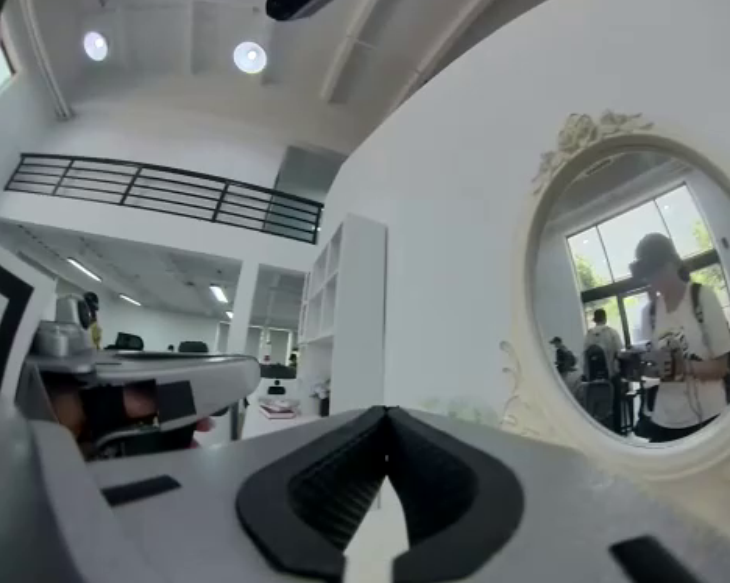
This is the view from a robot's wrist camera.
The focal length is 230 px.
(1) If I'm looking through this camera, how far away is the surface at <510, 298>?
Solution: 20 inches
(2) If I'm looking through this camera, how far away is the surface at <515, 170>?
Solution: 21 inches
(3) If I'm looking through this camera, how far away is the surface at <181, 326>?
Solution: 178 inches
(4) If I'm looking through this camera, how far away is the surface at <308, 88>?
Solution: 146 inches
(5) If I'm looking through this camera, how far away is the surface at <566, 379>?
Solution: 14 inches
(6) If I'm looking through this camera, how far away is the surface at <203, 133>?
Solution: 125 inches
